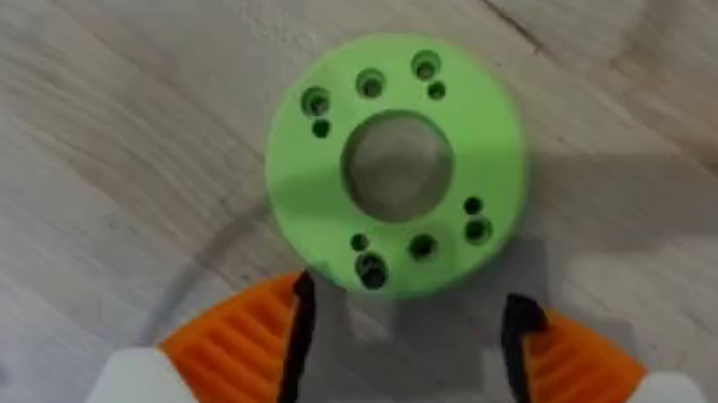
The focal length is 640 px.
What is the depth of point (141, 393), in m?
0.15
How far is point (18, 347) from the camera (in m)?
0.24
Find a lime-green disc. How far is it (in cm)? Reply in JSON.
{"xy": [391, 73], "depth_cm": 21.0}
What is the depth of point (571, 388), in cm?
16.5
